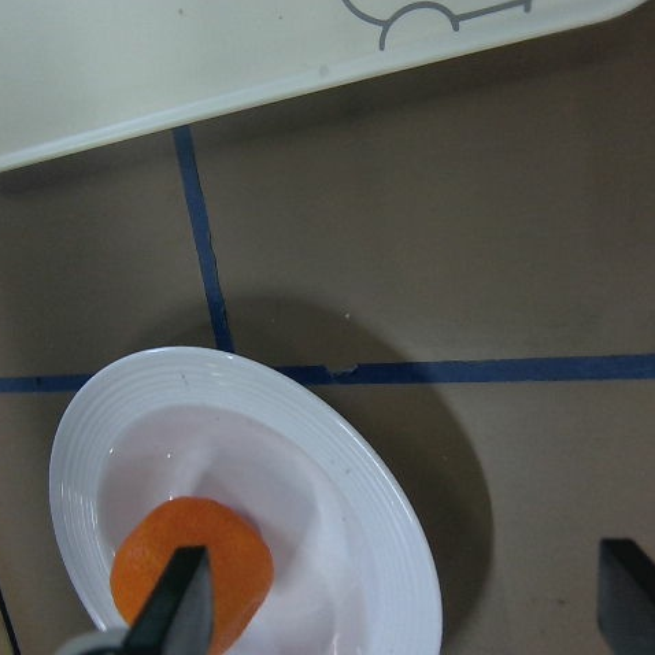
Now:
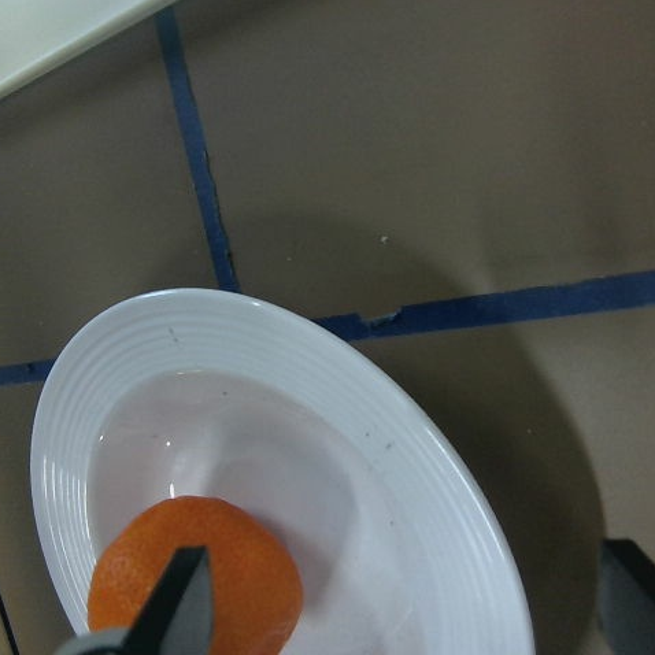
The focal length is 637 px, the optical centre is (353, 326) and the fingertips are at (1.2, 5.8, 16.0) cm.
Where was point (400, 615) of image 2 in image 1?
[347, 586]
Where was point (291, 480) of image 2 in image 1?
[266, 485]
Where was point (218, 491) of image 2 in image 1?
[209, 492]
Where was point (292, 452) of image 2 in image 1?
[269, 465]
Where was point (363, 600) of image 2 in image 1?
[319, 575]
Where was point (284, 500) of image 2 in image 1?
[260, 500]
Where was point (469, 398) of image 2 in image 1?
[404, 432]
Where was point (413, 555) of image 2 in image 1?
[360, 545]
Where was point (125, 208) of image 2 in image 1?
[136, 265]
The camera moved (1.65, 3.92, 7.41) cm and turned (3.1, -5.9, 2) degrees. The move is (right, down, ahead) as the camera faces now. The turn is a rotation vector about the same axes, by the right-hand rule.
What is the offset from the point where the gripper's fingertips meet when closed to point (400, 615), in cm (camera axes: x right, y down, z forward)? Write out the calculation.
In image 1: (347, 586)
Lens distortion: small
With the camera's turn undone = (347, 586) rotated by (-3.1, 5.9, -2) degrees = (423, 628)
Shift in x = 423 − 400 = 23 px
Pixels from centre = 423 − 353 = 70 px
Depth = (focal length × move right − pixels from centre × move ahead) / shift = (637 × 1.65 − 70 × 7.41) / 23 = (1051.05 − 518.7) / 23 = 532.35 / 23 = 23.1 cm
Right of the camera = (x − centre x) × depth / focal length = (400 − 353) × 23.1 / 637 = 1.7 cm
Down from the camera = (y − centre y) × depth / focal length = (615 − 326) × 23.1 / 637 = 10.5 cm
From the fingertips = (right, down, depth) − fingertips = (1.7, 10.5, 23.1) − (1.2, 5.8, 16.0) = (0.5, 4.7, 7.1) cm
Is that point where the fingertips would close? no
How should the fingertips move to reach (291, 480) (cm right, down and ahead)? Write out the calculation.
In image 1: (266, 485)
Lens distortion: small
With the camera's turn undone = (266, 485) rotated by (-3.1, 5.9, -2) degrees = (338, 523)
Shift in x = 338 − 291 = 47 px
Pixels from centre = 338 − 353 = -15 px
Depth = (focal length × move right − pixels from centre × move ahead) / shift = (637 × 1.65 − (-15) × 7.41) / 47 = (1051.05 − (-111.15)) / 47 = 1162.2 / 47 = 24.7 cm
Right of the camera = (x − centre x) × depth / focal length = (291 − 353) × 24.7 / 637 = -2.4 cm
Down from the camera = (y − centre y) × depth / focal length = (480 − 326) × 24.7 / 637 = 6.0 cm
From the fingertips = (right, down, depth) − fingertips = (-2.4, 6.0, 24.7) − (1.2, 5.8, 16.0) = (-3.6, 0.2, 8.7) cm
Is that point where the fingertips would close? no
